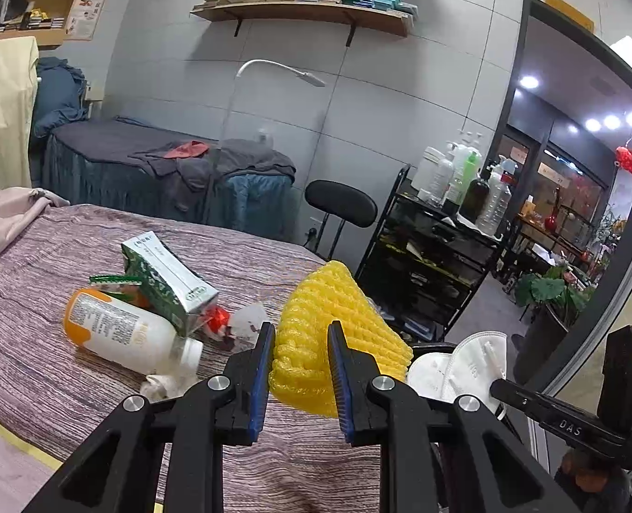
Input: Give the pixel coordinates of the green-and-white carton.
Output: (168, 277)
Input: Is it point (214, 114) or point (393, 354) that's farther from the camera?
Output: Point (214, 114)
